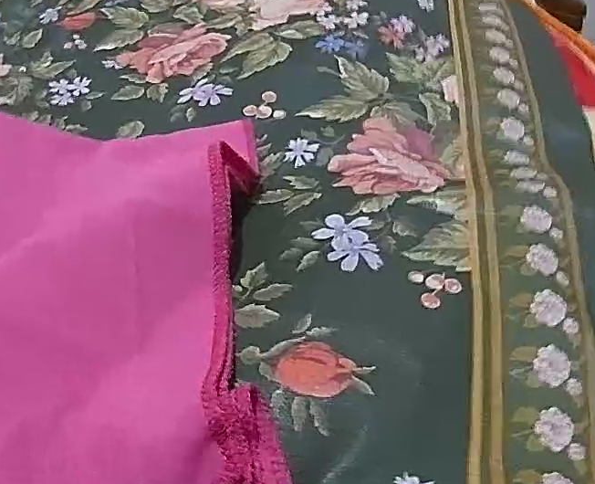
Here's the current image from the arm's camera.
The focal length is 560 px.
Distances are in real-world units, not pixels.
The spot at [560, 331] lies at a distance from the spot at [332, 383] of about 0.069 m.
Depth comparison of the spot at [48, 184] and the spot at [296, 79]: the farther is the spot at [296, 79].
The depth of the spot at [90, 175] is 0.192 m.
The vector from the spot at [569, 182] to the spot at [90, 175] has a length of 0.178 m.
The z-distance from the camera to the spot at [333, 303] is 0.156 m.
